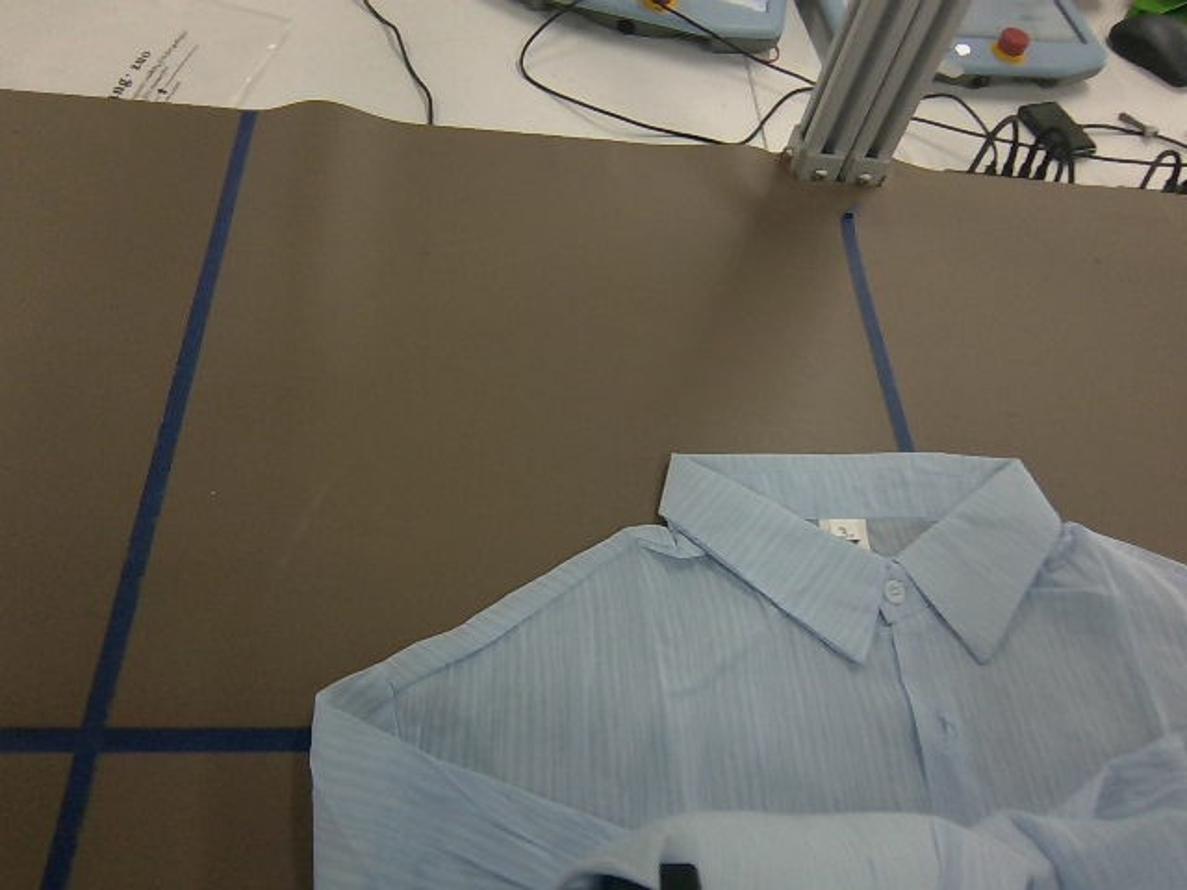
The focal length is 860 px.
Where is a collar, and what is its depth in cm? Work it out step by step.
Position in the image: (739, 508)
Edge pixels: (714, 559), (1043, 559)
Size in the image = 1043 - 714 = 329 px
Actual size: about 18.2 cm
Depth = focal length * actual size / size in the image = 860 * 18.2 / 329 = 47.6 cm
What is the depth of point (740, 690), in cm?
40.3
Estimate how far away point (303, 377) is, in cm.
46.4
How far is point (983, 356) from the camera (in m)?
0.541
